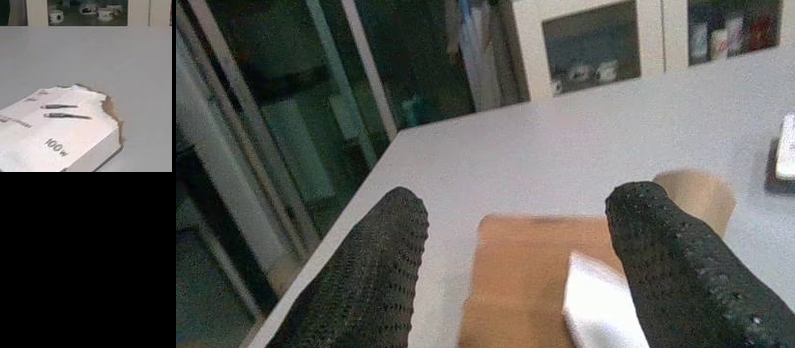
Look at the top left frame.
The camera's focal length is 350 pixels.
Query: Please verify whether the lens is less than 140 millimetres from pixel 48,168. Reply YES or NO.
Result: NO
Query: What is the Euclidean distance between pixel 7,161 and the white box near 46,138?
Result: approx 37 millimetres
Query: Pixel 124,92 and the white box near 46,138: which one is nearer to the camera?
Result: The white box near 46,138.
Query: distance from camera to pixel 7,161?
Result: Maybe 255 millimetres.
